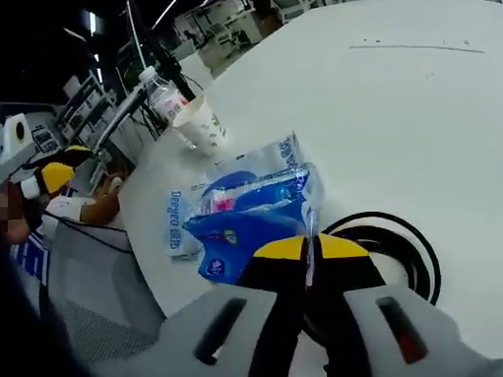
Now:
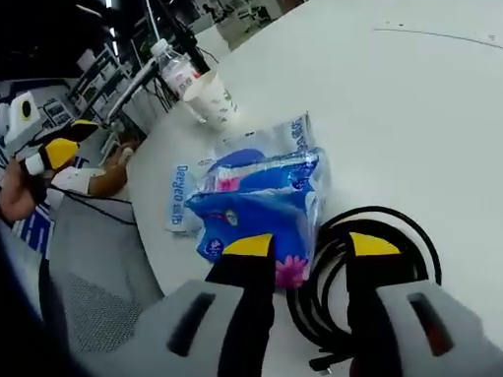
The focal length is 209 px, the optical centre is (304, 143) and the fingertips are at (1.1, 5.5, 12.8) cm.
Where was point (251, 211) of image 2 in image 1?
[250, 227]
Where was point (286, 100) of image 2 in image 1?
[273, 122]
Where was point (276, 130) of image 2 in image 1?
[264, 151]
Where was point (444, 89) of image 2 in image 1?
[424, 97]
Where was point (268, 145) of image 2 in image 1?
[258, 165]
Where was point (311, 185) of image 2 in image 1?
[305, 197]
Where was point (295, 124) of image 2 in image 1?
[283, 144]
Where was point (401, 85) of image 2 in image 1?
[382, 98]
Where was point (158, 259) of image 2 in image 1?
[159, 284]
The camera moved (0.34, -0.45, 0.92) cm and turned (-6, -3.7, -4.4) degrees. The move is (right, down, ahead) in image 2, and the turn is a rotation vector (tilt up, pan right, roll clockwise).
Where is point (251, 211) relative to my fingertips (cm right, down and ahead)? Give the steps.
Same point in image 1: (250, 227)
Lens distortion: too large to triangulate
Depth ≈ 14.4 cm
Right of the camera ≈ -3.9 cm
Down from the camera ≈ 5.0 cm
From the fingertips = (right, down, depth) - fingertips = (-3.9, 5.0, 14.4) - (1.1, 5.5, 12.8) = (-5.0, -0.5, 1.6) cm
Would closing now pinch that exact spot? no
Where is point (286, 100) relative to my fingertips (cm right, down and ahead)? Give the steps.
Same point in image 1: (273, 122)
Lens distortion: small
With the camera's turn undone = (273, 122) rotated by (6, 3.7, 4.4) degrees = (289, 98)
Disparity in x = 289 - 286 = 3 px, too small to triangulate
Depth ≈ 29.9 cm
Right of the camera = (x - centre x) · depth / focal length = (286 - 304) · 29.9 / 209 = -2.6 cm
Down from the camera = (y - centre y) · depth / focal length = (100 - 143) · 29.9 / 209 = -6.2 cm
From the fingertips = (right, down, depth) - fingertips = (-2.6, -6.2, 29.9) - (1.1, 5.5, 12.8) = (-3.7, -11.7, 17.1) cm
Would closing now pinch that exact spot? no
